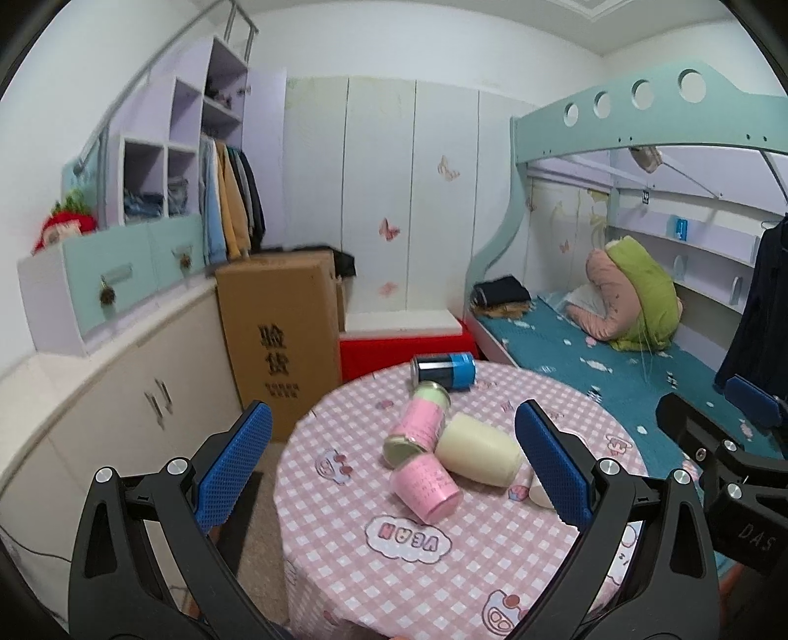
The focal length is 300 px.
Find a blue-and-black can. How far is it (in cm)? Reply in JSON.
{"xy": [452, 372], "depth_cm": 52.4}
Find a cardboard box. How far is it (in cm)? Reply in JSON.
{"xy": [277, 305], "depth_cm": 105.7}
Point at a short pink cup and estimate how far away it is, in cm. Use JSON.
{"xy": [422, 483], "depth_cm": 29.3}
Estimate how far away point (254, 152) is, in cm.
136.9
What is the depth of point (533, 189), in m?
1.68
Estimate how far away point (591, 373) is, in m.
1.07
